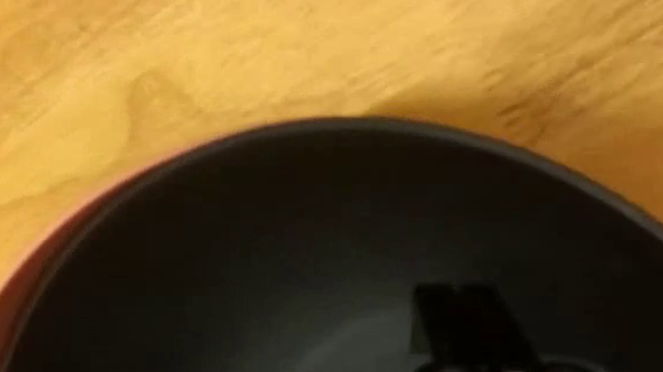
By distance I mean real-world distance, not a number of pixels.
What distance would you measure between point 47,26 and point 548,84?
5.75 inches

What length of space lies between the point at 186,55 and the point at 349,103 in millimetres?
50

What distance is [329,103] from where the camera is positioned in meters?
0.232

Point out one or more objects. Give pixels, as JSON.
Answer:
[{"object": "black bowl", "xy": [248, 285]}]

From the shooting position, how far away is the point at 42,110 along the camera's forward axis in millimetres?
262

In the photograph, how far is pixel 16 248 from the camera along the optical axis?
274 millimetres

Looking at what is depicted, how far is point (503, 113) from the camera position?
219 mm

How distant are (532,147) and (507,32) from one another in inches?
1.15

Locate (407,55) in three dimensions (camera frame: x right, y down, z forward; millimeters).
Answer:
(19, -33, 224)

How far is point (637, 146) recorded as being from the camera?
210 mm

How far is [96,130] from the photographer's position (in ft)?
0.844

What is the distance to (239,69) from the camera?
0.786 feet

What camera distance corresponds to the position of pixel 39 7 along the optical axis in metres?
0.258

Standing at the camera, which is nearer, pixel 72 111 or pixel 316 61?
pixel 316 61

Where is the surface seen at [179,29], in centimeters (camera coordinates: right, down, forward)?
(-4.3, -4.4, 24.4)

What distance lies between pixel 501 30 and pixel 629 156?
0.044 meters
